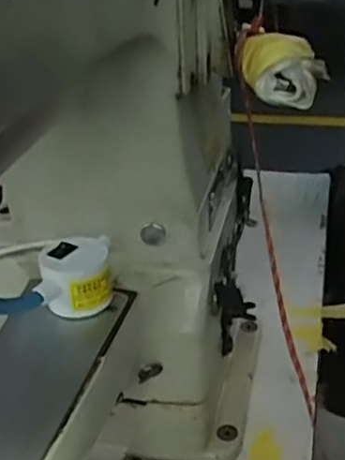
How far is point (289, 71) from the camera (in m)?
0.32
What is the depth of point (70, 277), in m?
0.33
